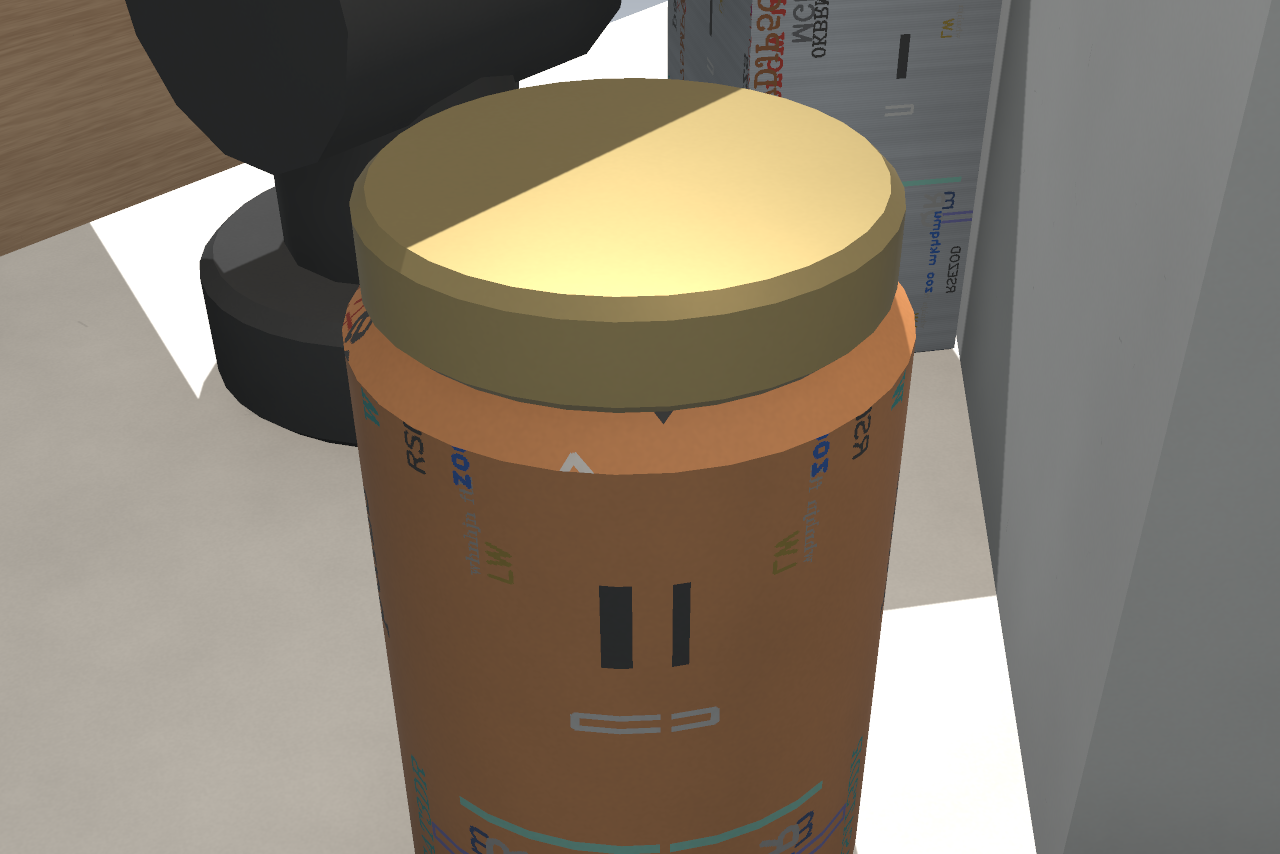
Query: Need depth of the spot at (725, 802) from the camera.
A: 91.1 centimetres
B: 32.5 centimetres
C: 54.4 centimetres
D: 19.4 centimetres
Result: D
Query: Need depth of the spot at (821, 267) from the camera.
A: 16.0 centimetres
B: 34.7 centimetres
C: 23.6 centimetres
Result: A
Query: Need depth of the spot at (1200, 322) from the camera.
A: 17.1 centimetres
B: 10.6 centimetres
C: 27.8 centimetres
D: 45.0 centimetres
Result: A
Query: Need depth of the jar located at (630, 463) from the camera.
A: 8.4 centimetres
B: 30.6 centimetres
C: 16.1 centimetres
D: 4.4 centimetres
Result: C
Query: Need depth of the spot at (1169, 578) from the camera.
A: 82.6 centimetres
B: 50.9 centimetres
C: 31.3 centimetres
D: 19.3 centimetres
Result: D
